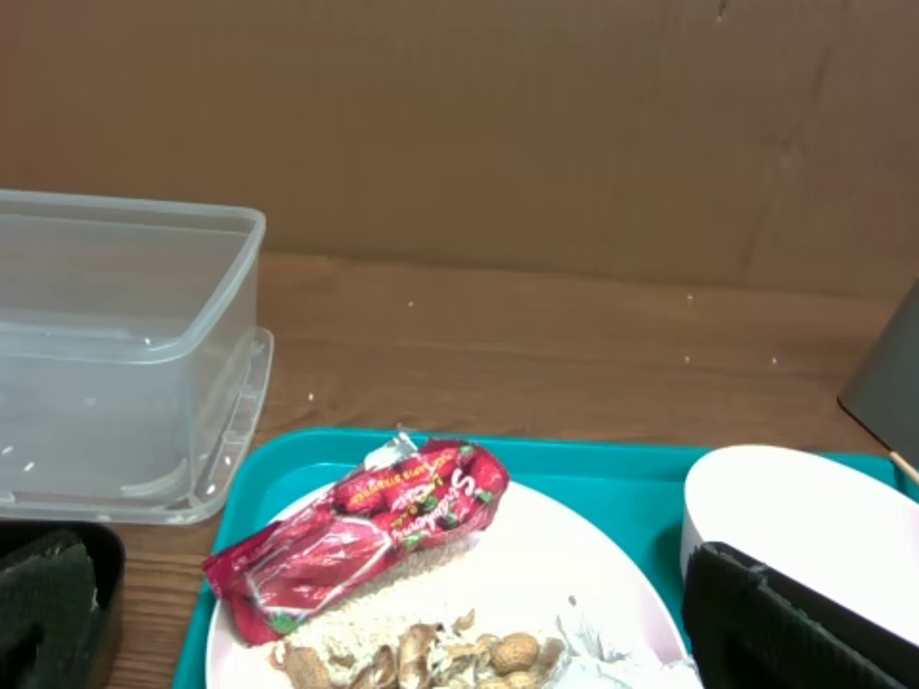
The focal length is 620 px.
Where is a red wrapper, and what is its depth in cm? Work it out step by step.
Position in the image: (412, 506)
Endpoints: (228, 602), (495, 459)
Size in the image = sqrt((495 - 228)**2 + (602 - 459)**2) = 303 px
Actual size ~ 13.4 cm
Depth = focal length * actual size / size in the image = 620 * 13.4 / 303 = 27.4 cm
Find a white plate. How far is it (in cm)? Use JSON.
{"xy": [548, 554], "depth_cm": 29.5}
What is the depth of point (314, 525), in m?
0.263
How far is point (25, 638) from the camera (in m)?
0.079
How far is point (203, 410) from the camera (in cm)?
30.8
